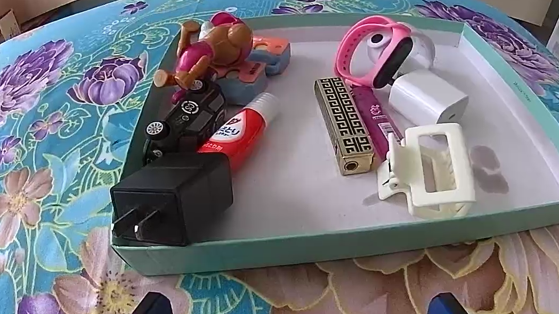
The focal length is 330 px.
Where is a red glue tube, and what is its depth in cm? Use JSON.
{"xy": [241, 132], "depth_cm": 18.4}
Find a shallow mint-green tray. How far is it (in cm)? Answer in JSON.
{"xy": [499, 114], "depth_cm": 22.9}
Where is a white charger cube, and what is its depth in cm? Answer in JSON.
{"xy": [430, 98], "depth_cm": 19.3}
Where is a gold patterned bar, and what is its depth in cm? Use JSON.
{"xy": [345, 124], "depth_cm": 19.3}
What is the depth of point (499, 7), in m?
1.21
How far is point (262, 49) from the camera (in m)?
0.24
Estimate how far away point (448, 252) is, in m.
0.16
